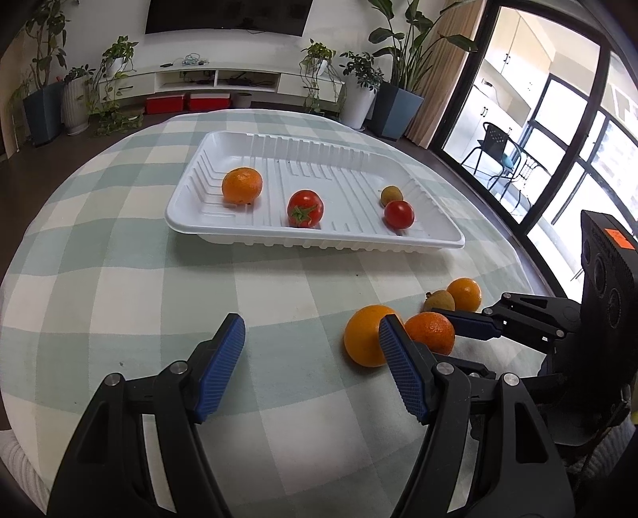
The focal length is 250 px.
estimated 3D distance, the white tray at pixel (255,235) to the small brown fruit at pixel (391,194): 190mm.
measured depth of point (174,160): 269mm.
true distance the TV console at pixel (215,81) to the smooth orange at pixel (365,334): 2198mm.
